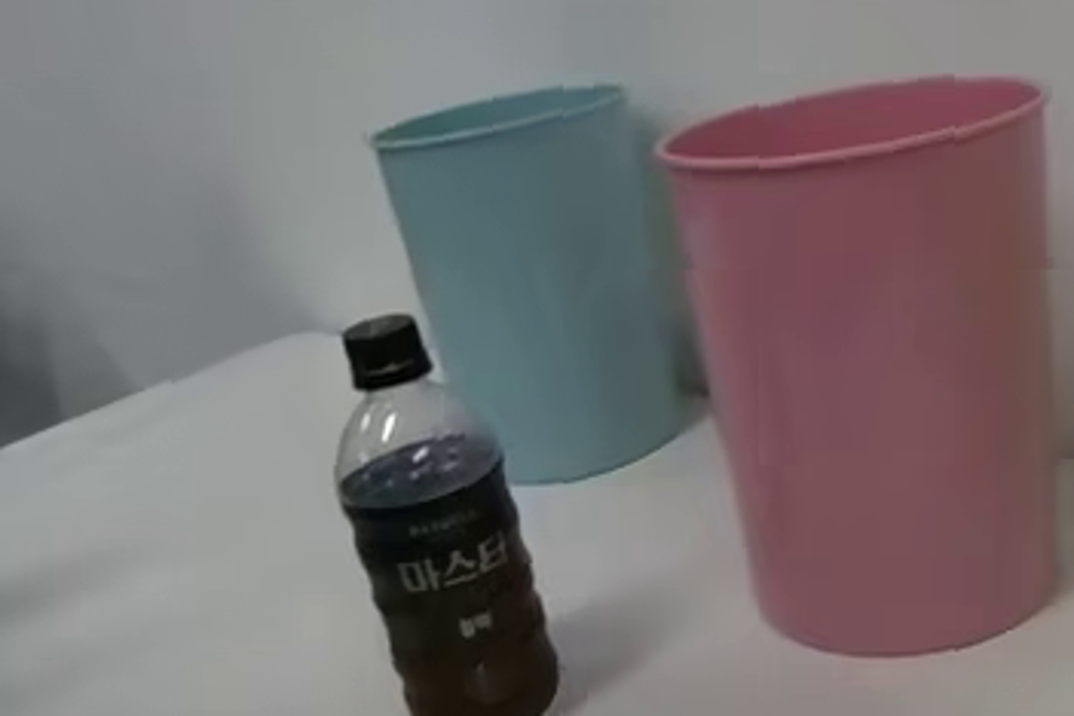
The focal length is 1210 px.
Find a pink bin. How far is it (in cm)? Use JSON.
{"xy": [870, 313], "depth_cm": 45.8}
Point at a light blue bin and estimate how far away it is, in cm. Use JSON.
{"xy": [533, 264], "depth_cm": 70.3}
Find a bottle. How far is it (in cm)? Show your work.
Position in the image: (436, 530)
Opposite edges: (358, 553), (512, 502)
Apparent size = sqrt((512 - 358)^2 + (553 - 502)^2) = 162 px
Physical size ≈ 6.5 cm
Depth = focal length * physical size / apparent size = 1210 * 6.5 / 162 = 48.5 cm
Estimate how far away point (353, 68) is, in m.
0.983
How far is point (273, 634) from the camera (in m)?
0.641
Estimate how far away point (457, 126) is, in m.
0.793
